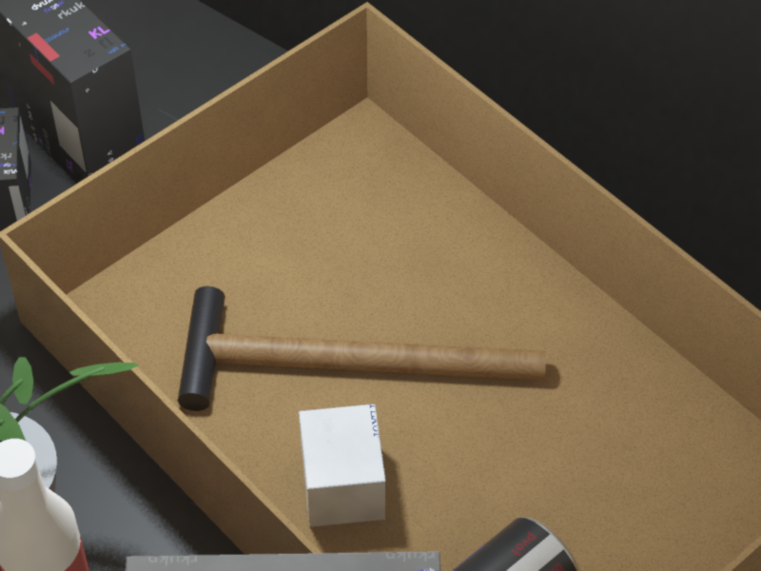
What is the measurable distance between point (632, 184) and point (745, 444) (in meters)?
0.397

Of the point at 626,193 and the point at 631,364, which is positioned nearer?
the point at 631,364

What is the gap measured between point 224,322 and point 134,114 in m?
0.205

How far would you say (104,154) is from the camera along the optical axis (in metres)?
1.623

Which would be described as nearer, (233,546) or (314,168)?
(233,546)

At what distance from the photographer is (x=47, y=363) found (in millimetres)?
1548

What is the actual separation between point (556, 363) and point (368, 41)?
352 mm

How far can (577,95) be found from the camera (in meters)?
1.777

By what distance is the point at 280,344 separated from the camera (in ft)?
5.002

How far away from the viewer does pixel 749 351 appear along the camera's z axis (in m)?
1.466

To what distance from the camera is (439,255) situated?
1614mm

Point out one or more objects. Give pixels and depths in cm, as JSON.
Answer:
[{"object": "hammer", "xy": [330, 354], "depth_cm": 152.1}]

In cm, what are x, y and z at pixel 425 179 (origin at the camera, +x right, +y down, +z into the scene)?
(4.1, -9.7, 166.8)

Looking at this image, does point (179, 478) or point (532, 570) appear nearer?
point (532, 570)

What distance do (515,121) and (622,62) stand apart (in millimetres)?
199

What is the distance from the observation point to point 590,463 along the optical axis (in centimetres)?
148.4

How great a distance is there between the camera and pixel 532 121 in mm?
1849

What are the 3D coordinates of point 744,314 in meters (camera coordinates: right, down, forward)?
(0.287, 0.023, 1.442)
